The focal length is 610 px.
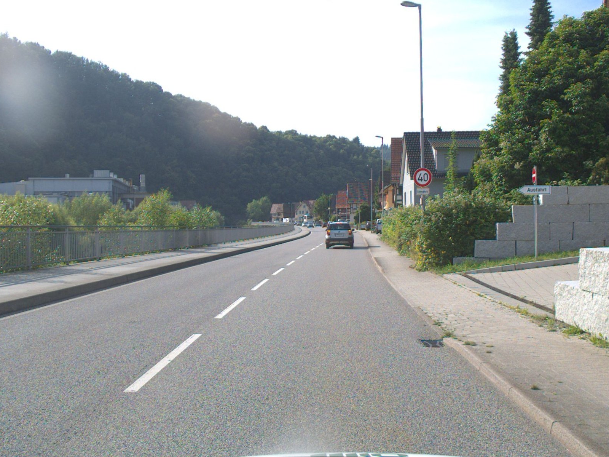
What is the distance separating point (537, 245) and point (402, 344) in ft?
34.1

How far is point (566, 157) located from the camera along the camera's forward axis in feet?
65.4

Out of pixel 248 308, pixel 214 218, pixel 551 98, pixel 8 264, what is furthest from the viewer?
pixel 214 218

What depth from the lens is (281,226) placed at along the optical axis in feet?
261

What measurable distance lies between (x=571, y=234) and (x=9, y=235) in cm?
1570

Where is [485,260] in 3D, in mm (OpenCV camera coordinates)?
(5376, 898, 18045)

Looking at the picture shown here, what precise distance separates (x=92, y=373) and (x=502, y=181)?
16328 mm

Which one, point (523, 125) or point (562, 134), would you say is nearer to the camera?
point (562, 134)

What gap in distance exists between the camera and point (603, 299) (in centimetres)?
731

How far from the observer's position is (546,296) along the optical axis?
1155cm

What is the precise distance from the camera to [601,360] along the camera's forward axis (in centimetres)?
641

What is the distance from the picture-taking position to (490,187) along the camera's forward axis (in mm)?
21375

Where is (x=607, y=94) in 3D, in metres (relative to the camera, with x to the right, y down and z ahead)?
(10.11, -4.26, 20.14)

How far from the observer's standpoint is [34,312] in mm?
10808

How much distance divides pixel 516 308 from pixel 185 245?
25.7m

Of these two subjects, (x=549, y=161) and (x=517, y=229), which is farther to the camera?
(x=549, y=161)

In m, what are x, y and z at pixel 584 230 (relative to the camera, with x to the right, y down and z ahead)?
(8.18, 0.05, 17.64)

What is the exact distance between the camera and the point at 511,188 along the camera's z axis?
20.9 metres

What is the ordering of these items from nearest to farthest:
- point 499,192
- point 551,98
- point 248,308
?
point 248,308, point 499,192, point 551,98

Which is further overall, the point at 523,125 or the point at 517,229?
the point at 523,125

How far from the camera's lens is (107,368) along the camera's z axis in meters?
6.59

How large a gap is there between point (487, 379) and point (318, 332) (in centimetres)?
318

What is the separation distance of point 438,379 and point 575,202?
13.4 metres
